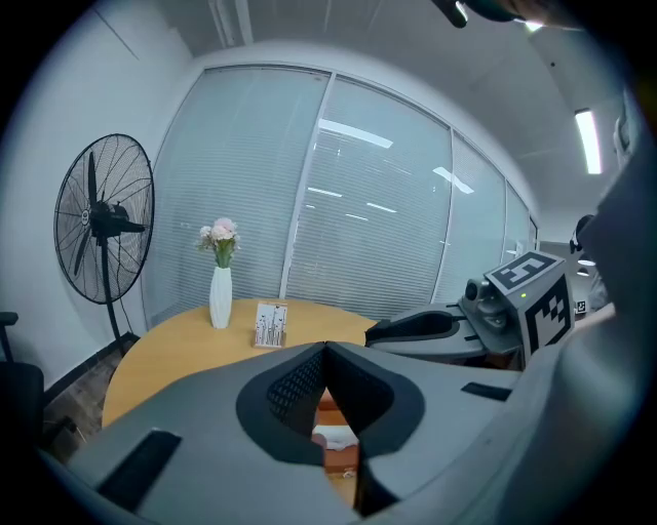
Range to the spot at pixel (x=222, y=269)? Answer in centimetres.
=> 44.6 centimetres
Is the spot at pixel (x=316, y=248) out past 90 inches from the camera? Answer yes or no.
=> no
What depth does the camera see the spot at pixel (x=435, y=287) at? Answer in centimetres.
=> 113.2 centimetres
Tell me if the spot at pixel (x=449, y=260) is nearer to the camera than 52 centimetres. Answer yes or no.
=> no
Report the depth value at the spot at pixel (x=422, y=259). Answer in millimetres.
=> 1072 millimetres
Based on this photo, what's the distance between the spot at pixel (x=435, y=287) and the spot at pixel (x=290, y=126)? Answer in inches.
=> 63.2 inches
